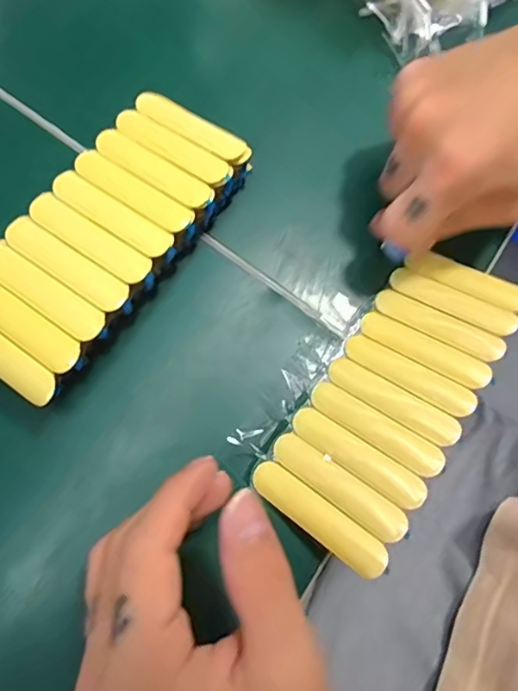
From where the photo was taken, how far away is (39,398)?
210mm

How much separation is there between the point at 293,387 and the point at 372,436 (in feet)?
0.14

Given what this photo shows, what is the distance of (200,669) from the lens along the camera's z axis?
16.1 cm

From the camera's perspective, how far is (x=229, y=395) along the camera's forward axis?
24.9cm

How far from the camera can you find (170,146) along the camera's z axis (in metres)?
0.24

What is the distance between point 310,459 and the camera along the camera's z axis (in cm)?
24.1

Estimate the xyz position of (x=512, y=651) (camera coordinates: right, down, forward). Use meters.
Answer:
(0.166, 0.199, 0.385)

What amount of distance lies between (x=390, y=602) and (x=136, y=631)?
1.085 feet

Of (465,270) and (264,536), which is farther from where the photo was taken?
(465,270)

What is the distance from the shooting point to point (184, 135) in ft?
0.79

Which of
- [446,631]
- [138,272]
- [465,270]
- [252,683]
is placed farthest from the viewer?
[446,631]

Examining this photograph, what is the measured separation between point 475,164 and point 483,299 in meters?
0.07

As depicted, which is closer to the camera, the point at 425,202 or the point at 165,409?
the point at 425,202

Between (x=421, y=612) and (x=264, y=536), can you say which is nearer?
(x=264, y=536)

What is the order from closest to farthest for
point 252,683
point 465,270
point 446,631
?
point 252,683
point 465,270
point 446,631

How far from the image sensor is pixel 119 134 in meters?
0.24

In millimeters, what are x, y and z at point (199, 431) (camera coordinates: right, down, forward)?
(-28, 38, 244)

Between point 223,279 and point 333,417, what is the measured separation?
0.09 metres

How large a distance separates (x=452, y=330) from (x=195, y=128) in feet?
0.52

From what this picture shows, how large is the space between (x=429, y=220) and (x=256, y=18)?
0.22 meters

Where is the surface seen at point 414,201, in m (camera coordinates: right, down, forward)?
(0.067, -0.064, 0.224)

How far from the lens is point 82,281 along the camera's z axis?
0.709 feet

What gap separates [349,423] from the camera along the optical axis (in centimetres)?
24.5
